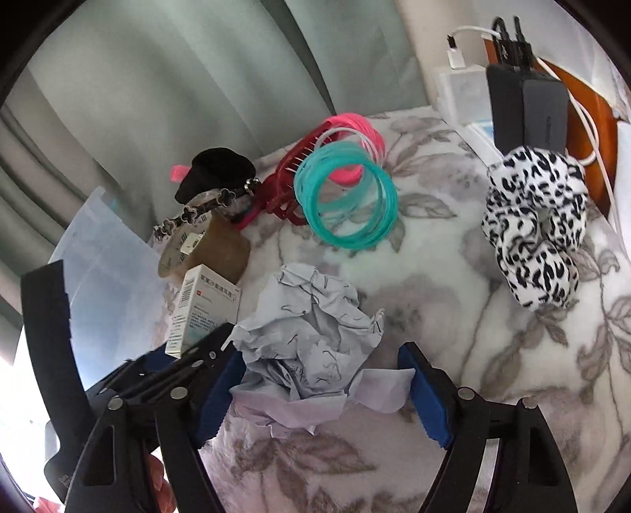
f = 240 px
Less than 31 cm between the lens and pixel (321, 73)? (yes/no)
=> Yes.
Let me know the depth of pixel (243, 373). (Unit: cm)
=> Close to 9.9 cm.
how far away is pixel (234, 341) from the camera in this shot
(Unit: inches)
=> Pixel (234, 341) sits about 4.0 in away.
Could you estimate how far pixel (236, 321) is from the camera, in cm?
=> 18.7 cm from the camera.
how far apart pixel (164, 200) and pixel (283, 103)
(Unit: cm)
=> roughly 28.3 cm
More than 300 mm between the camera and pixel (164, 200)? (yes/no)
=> Yes.
